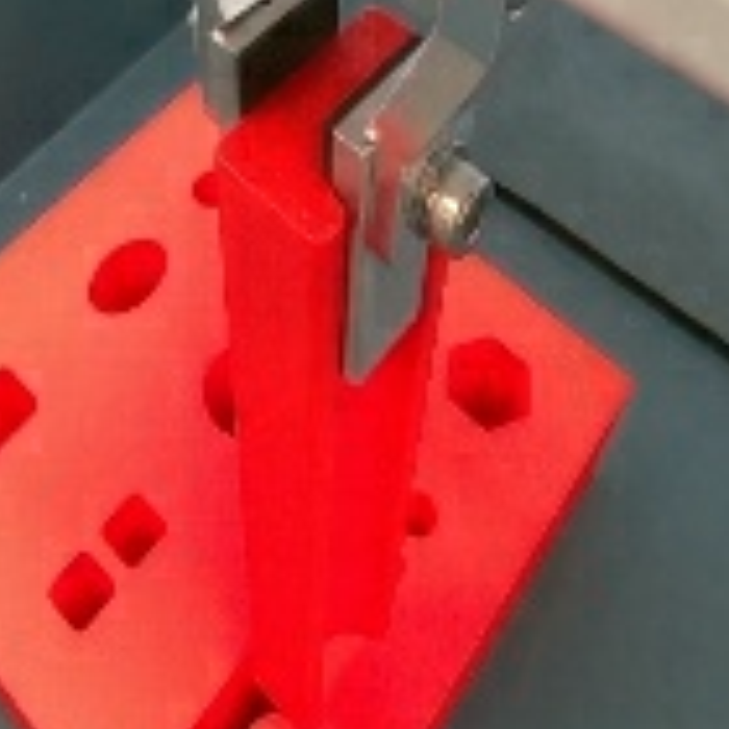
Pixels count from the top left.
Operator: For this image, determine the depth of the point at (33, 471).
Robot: 28.5 cm or so.
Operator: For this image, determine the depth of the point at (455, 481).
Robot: 30.3 cm or so.
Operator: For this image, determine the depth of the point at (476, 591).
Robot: 28.2 cm or so.
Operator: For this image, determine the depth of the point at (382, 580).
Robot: 21.8 cm or so.
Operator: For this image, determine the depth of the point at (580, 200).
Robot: 43.1 cm or so.
